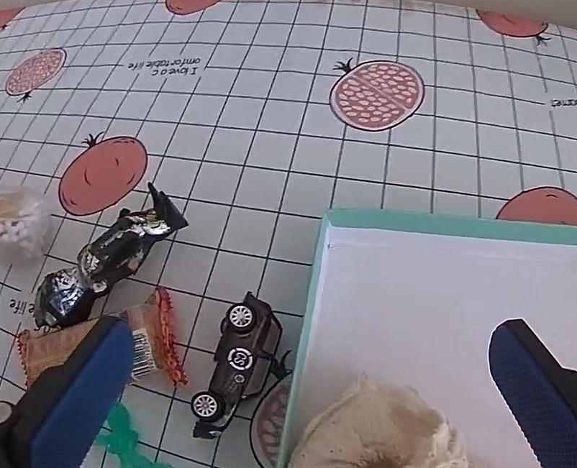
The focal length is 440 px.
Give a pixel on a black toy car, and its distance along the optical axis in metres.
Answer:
(239, 358), 0.236 metres

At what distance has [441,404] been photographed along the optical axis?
236 millimetres

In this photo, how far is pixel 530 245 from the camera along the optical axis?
27.7cm

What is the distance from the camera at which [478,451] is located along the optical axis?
22.5 cm

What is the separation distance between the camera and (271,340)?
0.816ft

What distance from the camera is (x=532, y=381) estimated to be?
8.3cm

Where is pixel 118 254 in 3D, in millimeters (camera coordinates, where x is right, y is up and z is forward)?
(-106, -14, 261)

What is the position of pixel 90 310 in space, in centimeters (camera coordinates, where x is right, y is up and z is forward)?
(-12.4, -5.1, 25.7)

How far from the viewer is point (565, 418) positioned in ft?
0.225

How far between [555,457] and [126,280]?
25.7 cm

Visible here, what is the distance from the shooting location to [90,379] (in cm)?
8.3

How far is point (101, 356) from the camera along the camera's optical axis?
8.9cm
